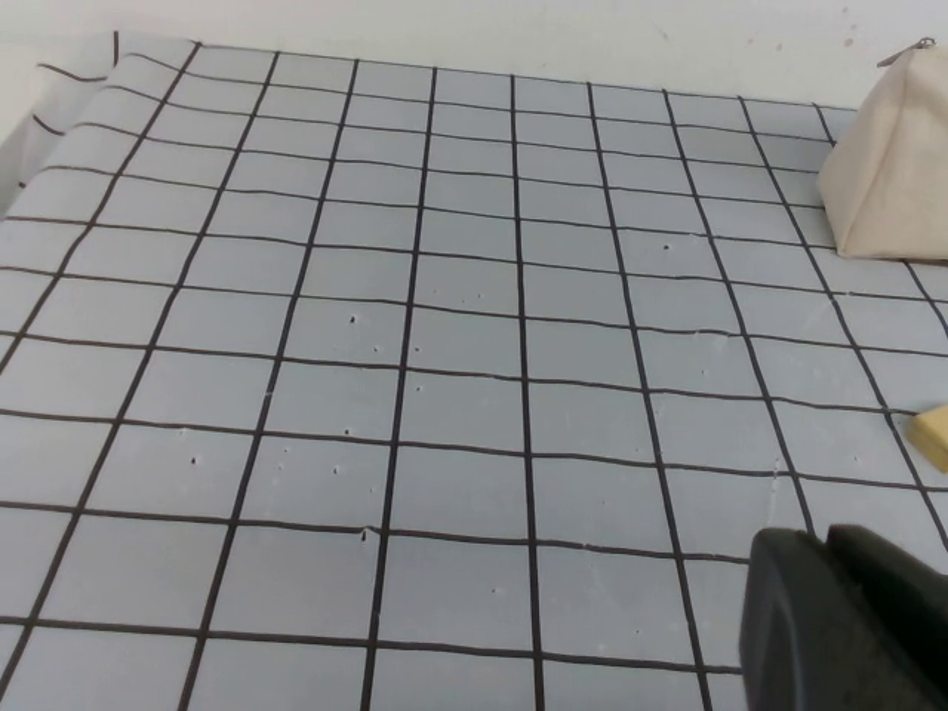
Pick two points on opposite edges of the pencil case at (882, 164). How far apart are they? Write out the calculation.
True span ≈ 8.6 cm
Opposite edges: (882, 77), (882, 258)
Span in the image = 258 - 77 = 181 px
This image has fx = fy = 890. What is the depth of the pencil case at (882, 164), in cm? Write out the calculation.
Depth = focal length · true span / span in the image = 890 · 8.6 / 181 = 42.3 cm
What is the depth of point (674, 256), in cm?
43.8
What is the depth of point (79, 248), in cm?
39.8
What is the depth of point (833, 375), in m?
0.38
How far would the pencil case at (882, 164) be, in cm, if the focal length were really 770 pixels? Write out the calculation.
Depth = focal length · true span / span in the image = 770 · 8.6 / 181 = 36.6 cm
